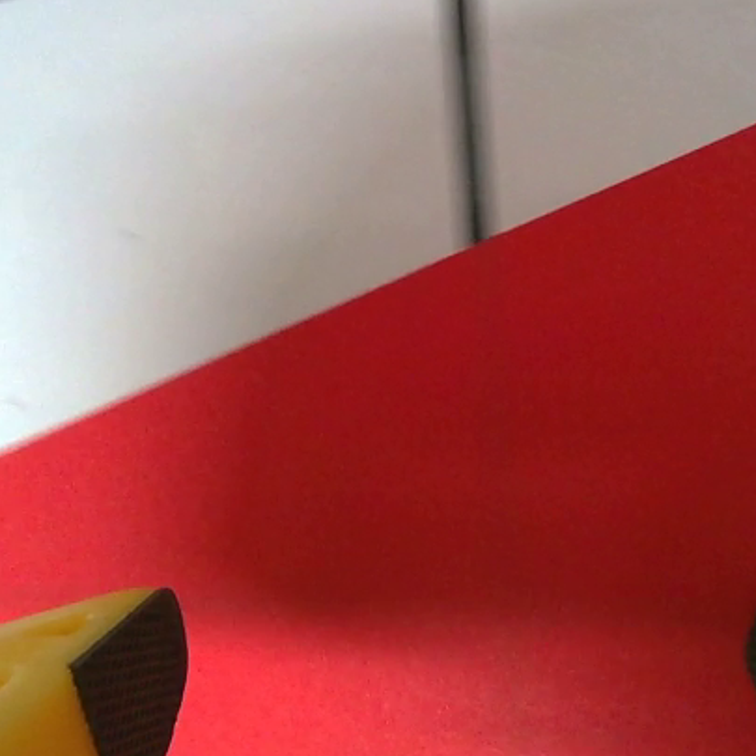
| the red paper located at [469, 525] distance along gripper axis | 1.3 cm |
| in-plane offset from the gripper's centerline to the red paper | 0.1 cm left, then 0.5 cm up |
